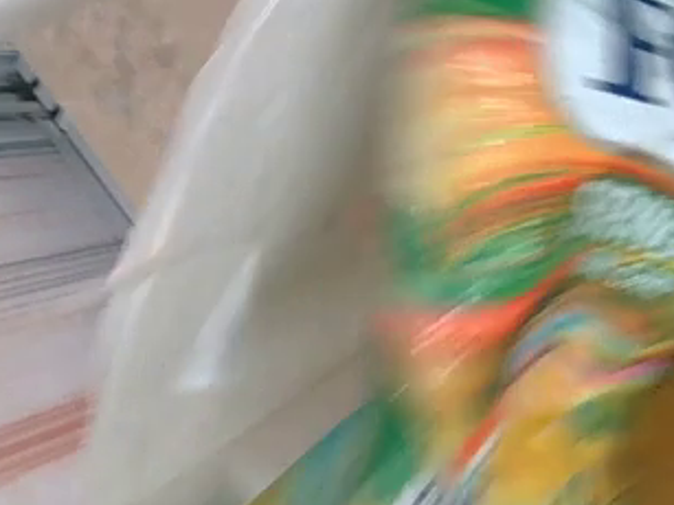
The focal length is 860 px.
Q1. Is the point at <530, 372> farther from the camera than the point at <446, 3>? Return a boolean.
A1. true

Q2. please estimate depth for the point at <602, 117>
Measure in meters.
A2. 0.140 m

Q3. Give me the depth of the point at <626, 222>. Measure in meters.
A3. 0.153 m

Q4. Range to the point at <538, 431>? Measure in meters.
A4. 0.171 m

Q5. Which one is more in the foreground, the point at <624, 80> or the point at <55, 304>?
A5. the point at <624, 80>

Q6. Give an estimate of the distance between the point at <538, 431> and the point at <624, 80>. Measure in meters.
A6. 0.068 m

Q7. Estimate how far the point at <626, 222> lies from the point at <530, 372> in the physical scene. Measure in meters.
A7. 0.032 m

